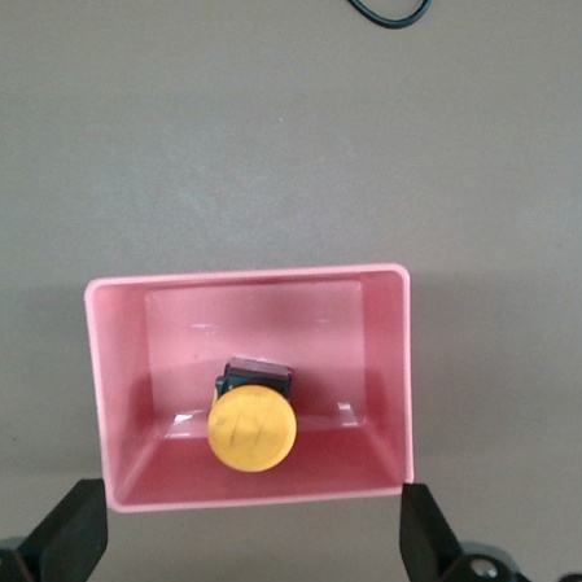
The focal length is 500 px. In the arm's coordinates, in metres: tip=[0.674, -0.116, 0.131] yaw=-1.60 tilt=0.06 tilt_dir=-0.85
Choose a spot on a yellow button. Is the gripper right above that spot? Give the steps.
Yellow button: pixel (252, 424)
Going straight down, the gripper lands at: (259, 442)
Error right in the picture ≈ -0.003 m
Error up in the picture ≈ 0.008 m
Picture right, in the arm's axes = (cos(yaw), sin(yaw)) = (cos(-1.60), sin(-1.60)) = (-0.029, -1.000)
Picture up, in the arm's axes = (-sin(yaw), cos(yaw)) = (1.000, -0.029)
Move = error right · picture right + error up · picture up = -0.003 · (-0.029, -1.000) + 0.008 · (1.000, -0.029) = (0.008, 0.003) m
Goal = tip + move = (0.674, -0.116) + (0.008, 0.003) = (0.682, -0.113) m
Distance to move = √(0.008² + 0.003²) = 0.009 m
Lined up (within 0.02 m)? 0.009 < 0.02, so yes
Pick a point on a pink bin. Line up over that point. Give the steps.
Pink bin: pixel (165, 333)
Going straight down, the gripper lands at: (259, 442)
Error right in the picture ≈ -0.054 m
Error up in the picture ≈ 0.038 m
Picture right, in the arm's axes = (cos(yaw), sin(yaw)) = (cos(-1.60), sin(-1.60)) = (-0.029, -1.000)
Picture up, in the arm's axes = (-sin(yaw), cos(yaw)) = (1.000, -0.029)
Move = error right · picture right + error up · picture up = -0.054 · (-0.029, -1.000) + 0.038 · (1.000, -0.029) = (0.040, 0.053) m
Goal = tip + move = (0.674, -0.116) + (0.040, 0.053) = (0.714, -0.063) m
Distance to move = √(0.040² + 0.053²) = 0.066 m
Lined up to begin with (within 0.02 m)? 0.066 ≥ 0.02, so no
